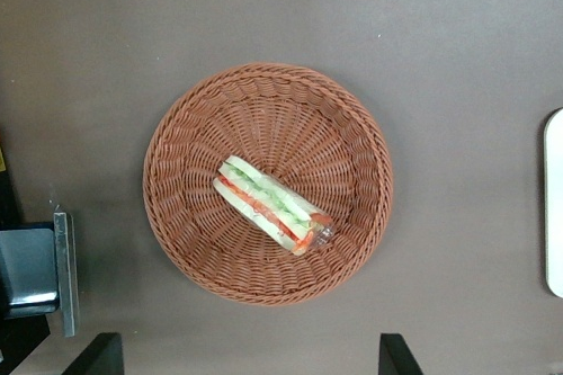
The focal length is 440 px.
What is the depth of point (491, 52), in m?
0.524
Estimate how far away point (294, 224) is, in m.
0.459
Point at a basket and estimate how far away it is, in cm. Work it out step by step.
Position in the image: (193, 115)
Edges: (151, 225), (385, 143)
Size in the image = sqrt((385 - 151)^2 + (225 - 143)^2) = 248 px
Actual size: about 29.4 cm
Depth = focal length * actual size / size in the image = 440 * 29.4 / 248 = 52.2 cm
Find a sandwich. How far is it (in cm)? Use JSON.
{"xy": [271, 204], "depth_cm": 47.9}
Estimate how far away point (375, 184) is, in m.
0.522
